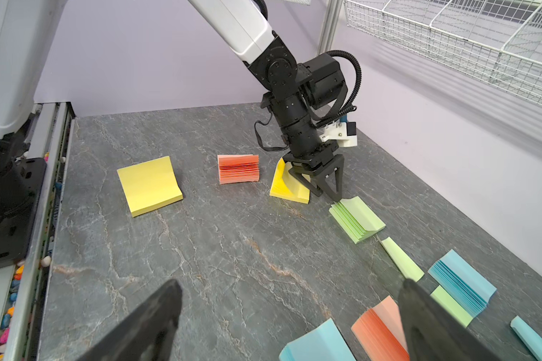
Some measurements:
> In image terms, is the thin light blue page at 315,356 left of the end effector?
No
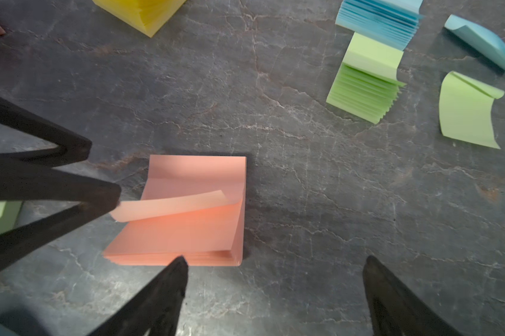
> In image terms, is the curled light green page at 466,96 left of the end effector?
No
